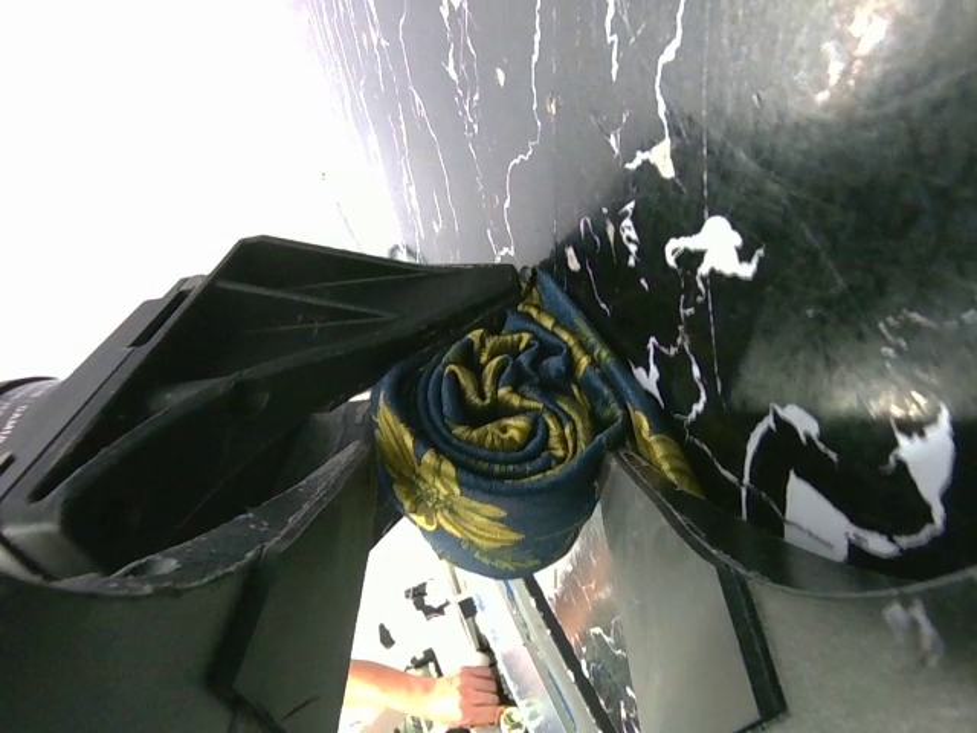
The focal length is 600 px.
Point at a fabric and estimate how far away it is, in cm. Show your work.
Pixel: (496, 428)
Edges: (417, 526), (627, 371)
Apparent size = sqrt((627 - 417)**2 + (526 - 371)**2) = 261 px
True size ~ 6.5 cm
Depth = focal length * true size / apparent size = 600 * 6.5 / 261 = 14.9 cm
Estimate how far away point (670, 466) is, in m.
0.126
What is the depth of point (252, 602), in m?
0.073
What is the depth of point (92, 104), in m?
0.613
